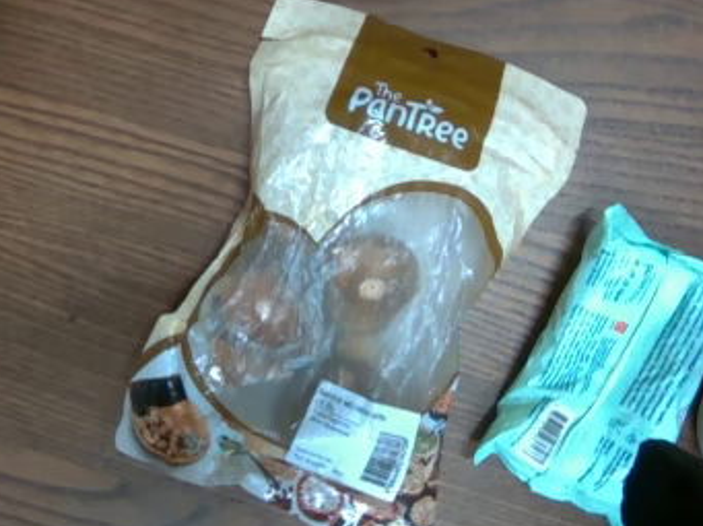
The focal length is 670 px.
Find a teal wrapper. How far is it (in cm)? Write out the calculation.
Position in the image: (656, 310)
Opposite edges: (546, 495), (685, 254)
Span in the image = √((685 - 546)² + (495 - 254)²) = 278 px
Physical span ≈ 12.1 cm
Depth = focal length · physical span / span in the image = 670 · 12.1 / 278 = 29.2 cm
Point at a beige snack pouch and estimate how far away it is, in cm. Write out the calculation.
Position in the image: (289, 399)
Opposite edges: (263, 499), (438, 43)
Span in the image = √((438 - 263)² + (499 - 43)²) = 488 px
Physical span ≈ 21.7 cm
Depth = focal length · physical span / span in the image = 670 · 21.7 / 488 = 29.8 cm
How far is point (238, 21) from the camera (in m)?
0.322
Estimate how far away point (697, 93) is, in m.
0.316
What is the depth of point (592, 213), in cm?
31.4
